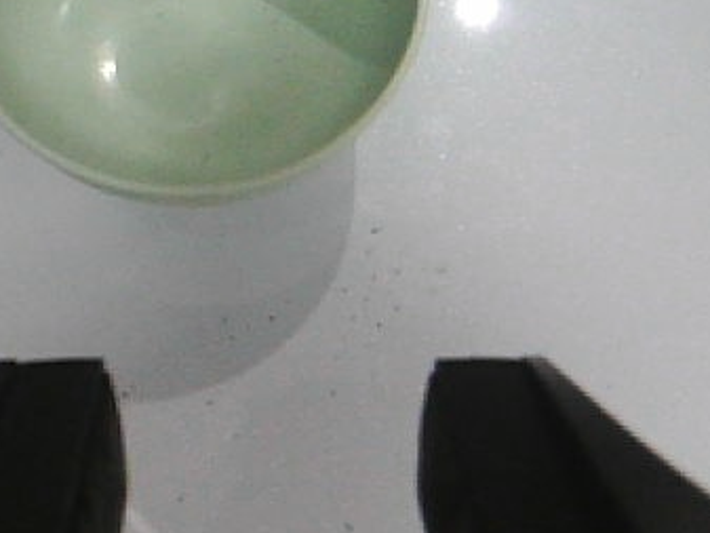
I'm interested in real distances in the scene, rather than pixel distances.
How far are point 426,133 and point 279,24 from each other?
2.37 inches

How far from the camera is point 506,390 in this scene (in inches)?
4.22

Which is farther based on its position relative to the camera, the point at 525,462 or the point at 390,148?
the point at 390,148

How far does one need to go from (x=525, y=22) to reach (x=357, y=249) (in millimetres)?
102

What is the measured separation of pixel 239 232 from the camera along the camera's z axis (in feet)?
1.062

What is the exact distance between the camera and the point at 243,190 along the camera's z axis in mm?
262

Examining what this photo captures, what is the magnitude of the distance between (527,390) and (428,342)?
0.214 metres

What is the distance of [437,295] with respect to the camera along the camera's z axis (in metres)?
0.326

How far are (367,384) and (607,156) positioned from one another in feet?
0.358

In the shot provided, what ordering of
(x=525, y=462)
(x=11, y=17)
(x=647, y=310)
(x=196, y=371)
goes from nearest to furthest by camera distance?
(x=525, y=462) → (x=11, y=17) → (x=196, y=371) → (x=647, y=310)

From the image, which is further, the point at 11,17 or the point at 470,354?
the point at 470,354

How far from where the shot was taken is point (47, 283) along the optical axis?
313 millimetres

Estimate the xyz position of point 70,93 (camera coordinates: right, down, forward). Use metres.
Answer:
(-0.086, -0.052, 0.306)

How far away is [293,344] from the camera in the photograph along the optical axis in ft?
1.037

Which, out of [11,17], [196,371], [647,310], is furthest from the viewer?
[647,310]

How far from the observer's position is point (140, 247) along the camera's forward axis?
319 millimetres

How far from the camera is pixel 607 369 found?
12.79 inches

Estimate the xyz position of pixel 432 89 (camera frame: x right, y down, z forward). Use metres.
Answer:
(0.026, -0.059, 0.345)

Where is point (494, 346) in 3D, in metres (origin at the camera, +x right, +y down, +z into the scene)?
(0.041, 0.024, 0.323)

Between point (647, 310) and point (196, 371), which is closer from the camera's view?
point (196, 371)

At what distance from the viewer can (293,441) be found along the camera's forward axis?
30.8 centimetres

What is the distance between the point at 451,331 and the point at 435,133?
6.5cm
